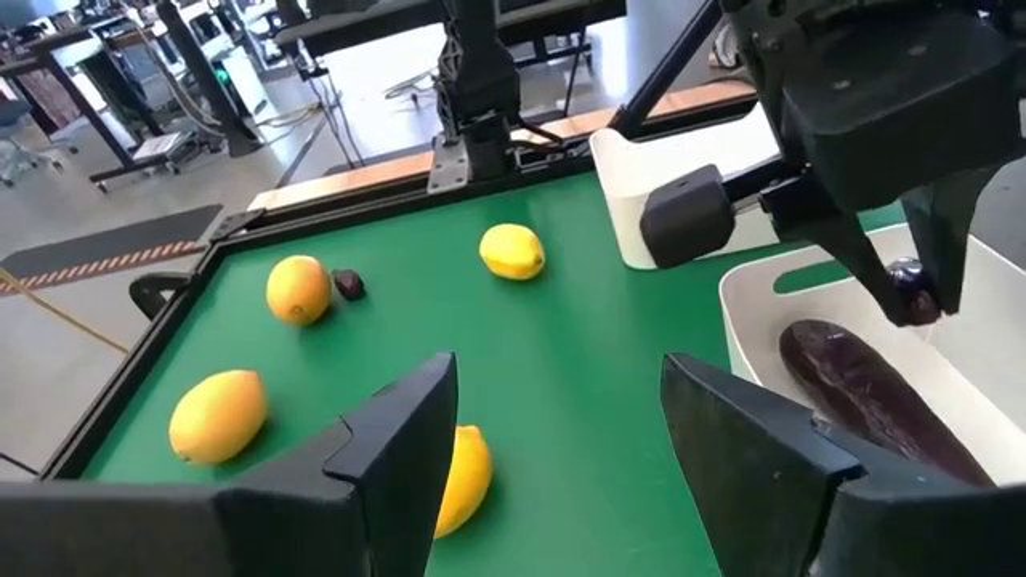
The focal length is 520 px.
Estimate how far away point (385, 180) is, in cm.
69.5
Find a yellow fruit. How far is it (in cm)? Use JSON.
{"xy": [218, 417], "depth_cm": 37.3}
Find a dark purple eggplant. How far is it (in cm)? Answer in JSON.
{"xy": [860, 391], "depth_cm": 27.5}
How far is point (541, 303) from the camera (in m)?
0.450
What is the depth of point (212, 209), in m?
2.959
